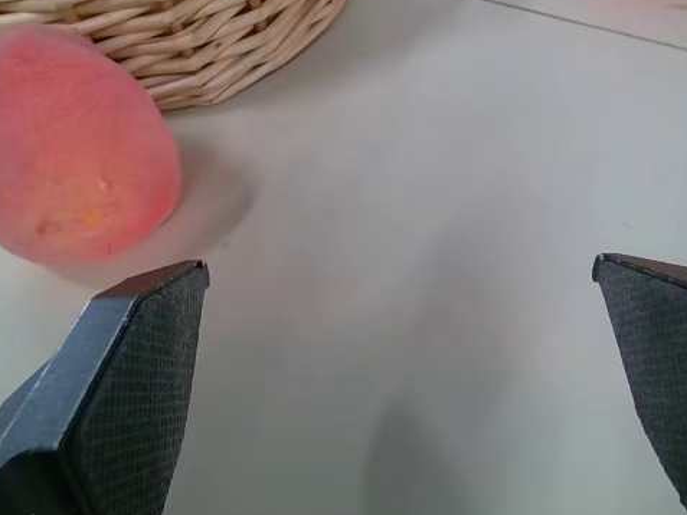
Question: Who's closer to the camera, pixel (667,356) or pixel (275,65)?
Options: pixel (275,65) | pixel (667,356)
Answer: pixel (667,356)

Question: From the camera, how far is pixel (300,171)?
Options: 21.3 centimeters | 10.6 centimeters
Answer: 21.3 centimeters

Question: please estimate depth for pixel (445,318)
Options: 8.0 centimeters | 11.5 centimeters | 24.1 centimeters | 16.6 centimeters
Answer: 16.6 centimeters

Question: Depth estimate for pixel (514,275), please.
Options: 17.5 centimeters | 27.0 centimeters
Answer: 17.5 centimeters

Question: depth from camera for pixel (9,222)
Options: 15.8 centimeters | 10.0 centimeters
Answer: 15.8 centimeters

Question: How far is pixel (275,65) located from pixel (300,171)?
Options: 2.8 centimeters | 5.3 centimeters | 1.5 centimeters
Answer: 5.3 centimeters

